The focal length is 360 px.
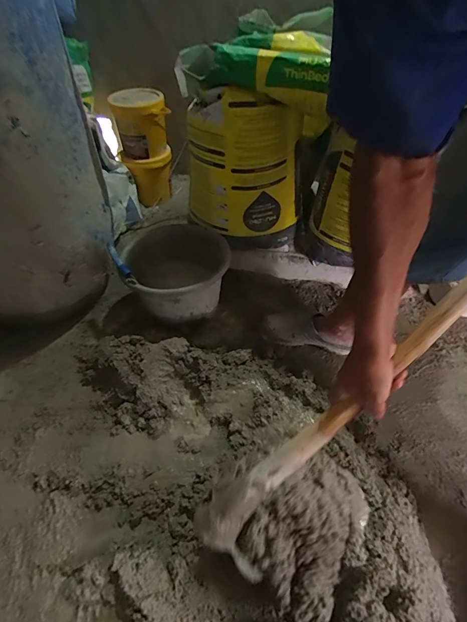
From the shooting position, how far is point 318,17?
99.7cm

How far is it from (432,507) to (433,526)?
0.113 feet

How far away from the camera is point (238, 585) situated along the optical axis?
2.011ft

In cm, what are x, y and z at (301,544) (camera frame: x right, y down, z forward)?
(10.6, 36.2, 56.2)

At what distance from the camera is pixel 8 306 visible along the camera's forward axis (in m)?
0.898

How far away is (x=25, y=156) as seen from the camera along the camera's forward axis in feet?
2.265

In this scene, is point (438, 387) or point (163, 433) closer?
point (163, 433)

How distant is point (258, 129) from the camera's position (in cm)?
81.1

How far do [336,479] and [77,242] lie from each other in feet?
2.476

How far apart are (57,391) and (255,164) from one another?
2.357 ft

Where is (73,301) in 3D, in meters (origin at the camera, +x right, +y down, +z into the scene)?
(-0.436, -0.027, 0.987)

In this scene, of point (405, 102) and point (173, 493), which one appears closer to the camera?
point (405, 102)

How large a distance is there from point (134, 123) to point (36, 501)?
3.698 ft

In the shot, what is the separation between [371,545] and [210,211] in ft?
2.616

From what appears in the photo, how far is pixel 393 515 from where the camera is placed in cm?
62.8

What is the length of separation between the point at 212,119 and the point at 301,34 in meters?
0.285

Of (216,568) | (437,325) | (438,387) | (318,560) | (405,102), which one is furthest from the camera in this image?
(438,387)

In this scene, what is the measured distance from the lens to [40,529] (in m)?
0.672

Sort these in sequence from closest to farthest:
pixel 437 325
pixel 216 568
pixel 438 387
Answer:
pixel 437 325, pixel 216 568, pixel 438 387

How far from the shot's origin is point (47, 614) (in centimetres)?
59.1

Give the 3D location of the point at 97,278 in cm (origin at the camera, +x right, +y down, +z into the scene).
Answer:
(-37.5, -8.9, 100.1)

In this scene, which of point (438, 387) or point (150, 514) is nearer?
point (150, 514)

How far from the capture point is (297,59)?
67.3 cm
